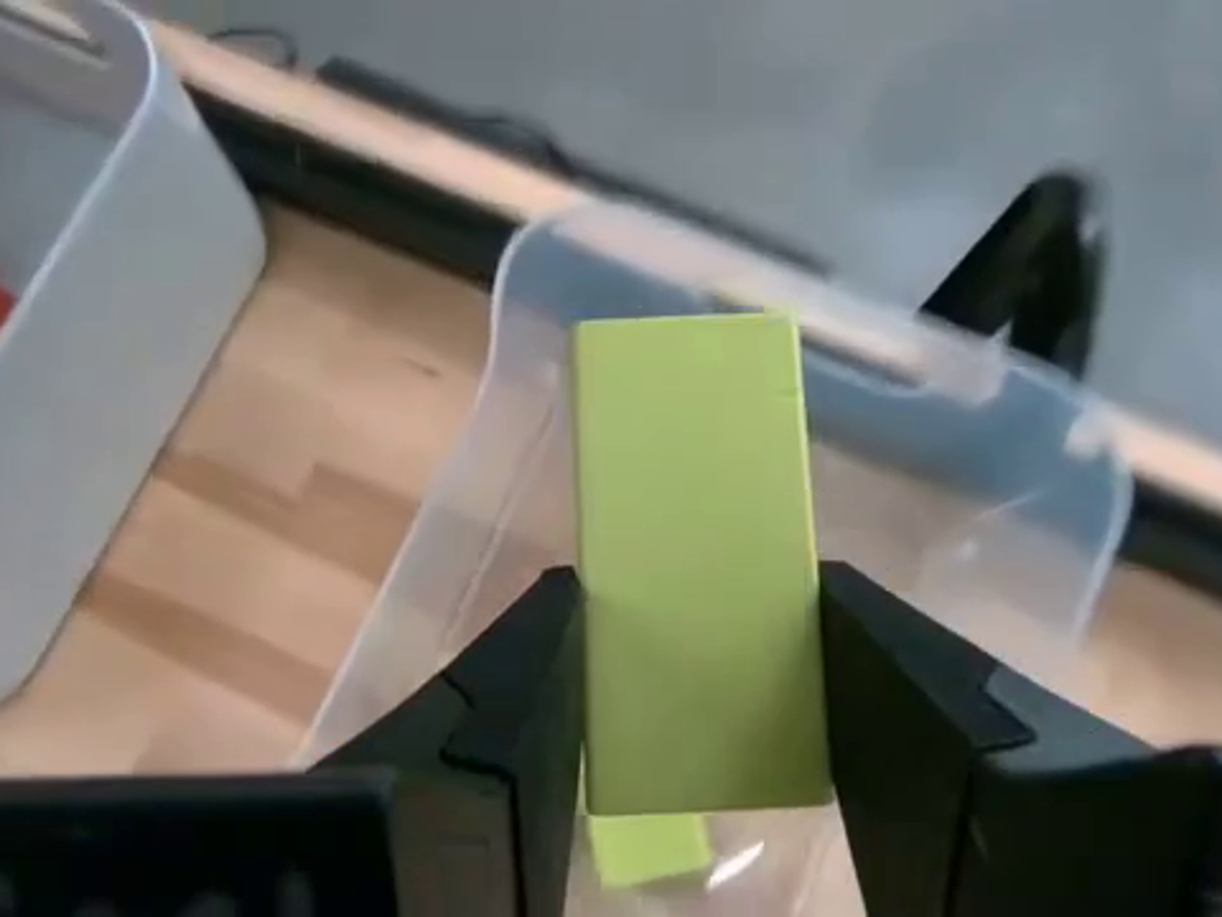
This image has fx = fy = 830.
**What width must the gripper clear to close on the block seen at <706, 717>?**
0.029m

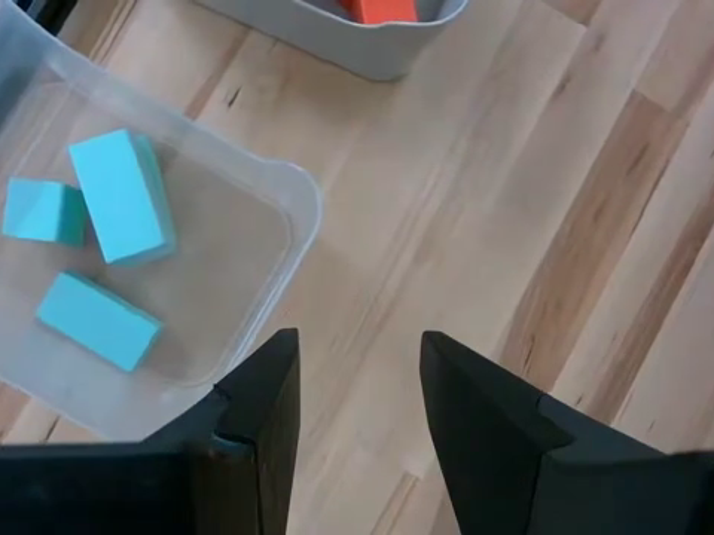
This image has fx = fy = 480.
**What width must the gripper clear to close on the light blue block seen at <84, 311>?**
0.031m

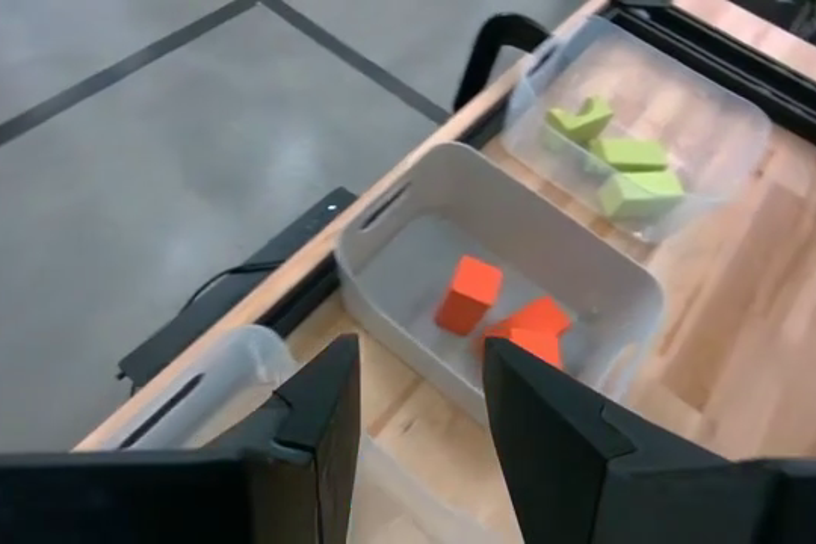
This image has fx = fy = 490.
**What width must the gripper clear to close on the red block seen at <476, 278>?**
0.030m

